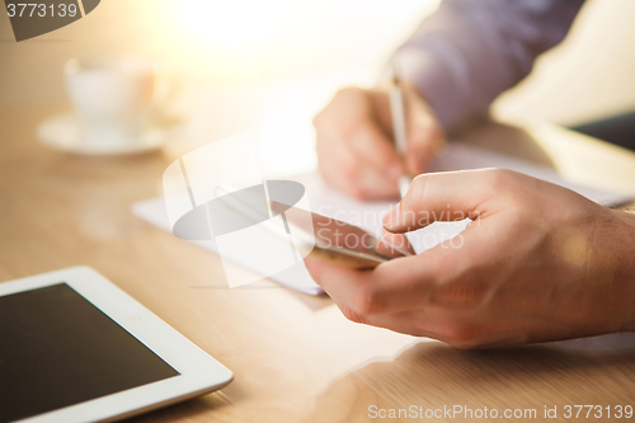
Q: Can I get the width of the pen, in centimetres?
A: Close to 1.0 centimetres.
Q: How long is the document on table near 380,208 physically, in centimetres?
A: Looks like 37.9 centimetres.
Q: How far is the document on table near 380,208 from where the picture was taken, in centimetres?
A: Around 68.9 centimetres.
